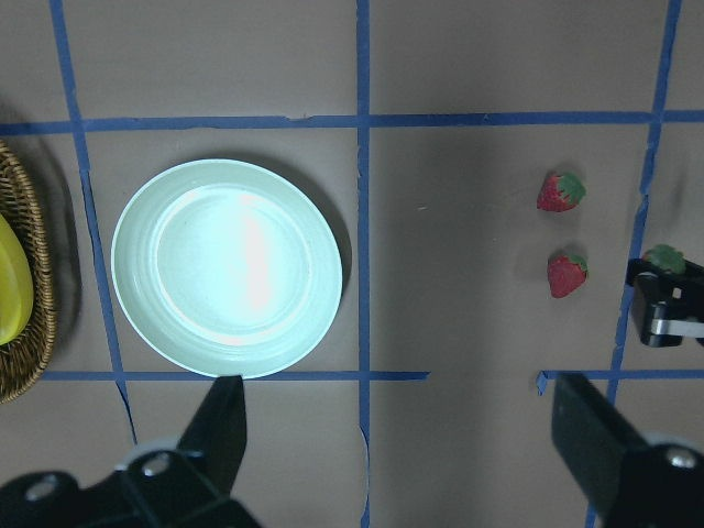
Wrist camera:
Which is further off, the spot at pixel x=675, y=270 or the spot at pixel x=154, y=316? Answer in a sentence.
Answer: For the spot at pixel x=675, y=270 versus the spot at pixel x=154, y=316, the deeper object is the spot at pixel x=154, y=316.
